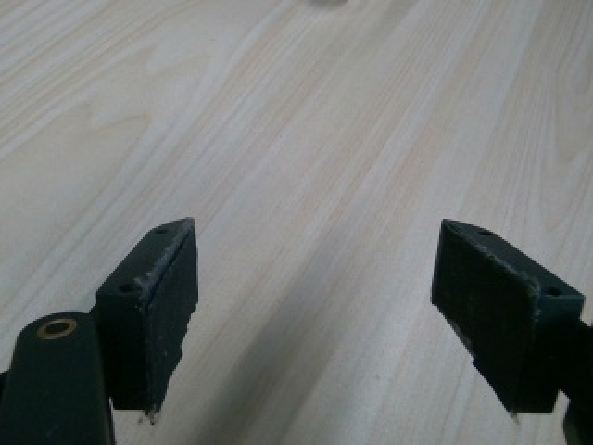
Query: What's the z-distance of the spot at (15, 32) from the camera?
Result: 0.165 m
Query: How far from the camera would you say the spot at (423, 30) is?
Result: 0.219 m
Query: How far from the camera would you say the spot at (532, 382) is?
Result: 0.071 m
Query: Please tell me the depth of the spot at (234, 358) as seen from the camera.
Result: 0.130 m
